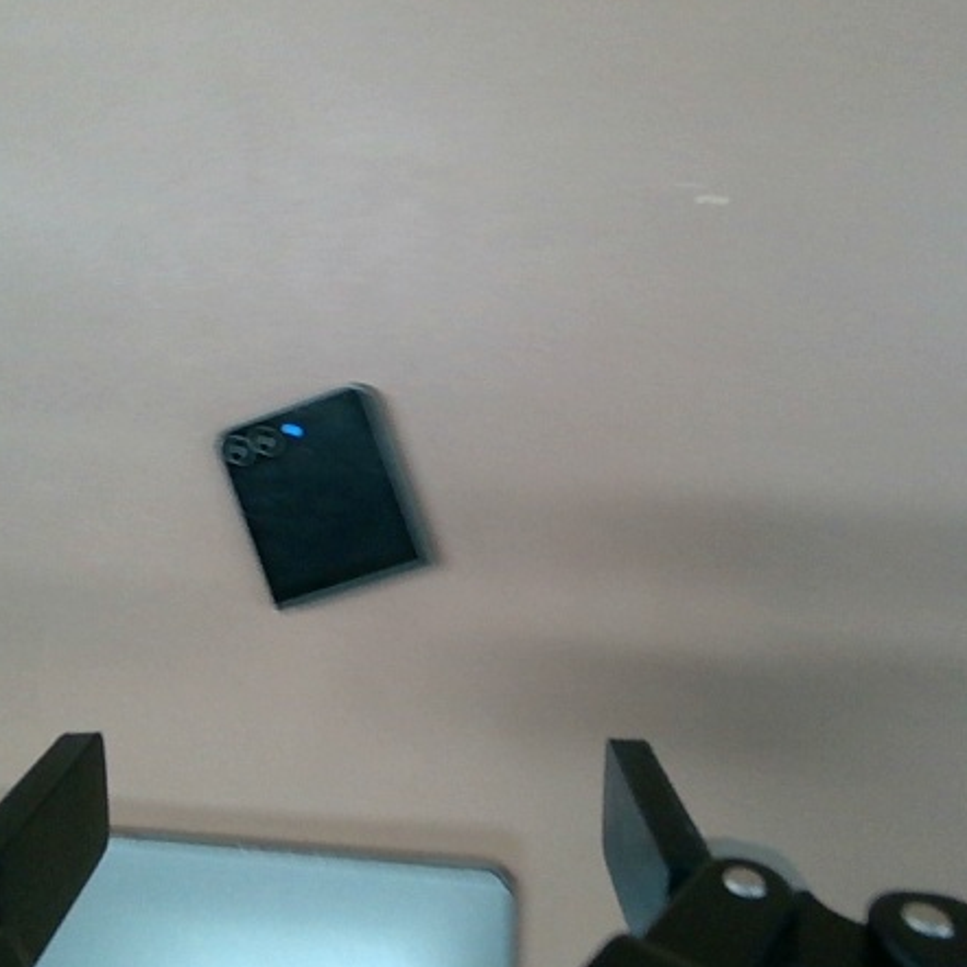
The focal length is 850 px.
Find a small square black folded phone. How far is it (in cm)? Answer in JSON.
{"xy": [320, 495], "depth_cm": 36.3}
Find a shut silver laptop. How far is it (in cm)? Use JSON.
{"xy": [195, 911], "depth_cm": 39.3}
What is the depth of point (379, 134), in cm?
34.7
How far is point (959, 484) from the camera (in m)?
0.329
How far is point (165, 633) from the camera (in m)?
0.387
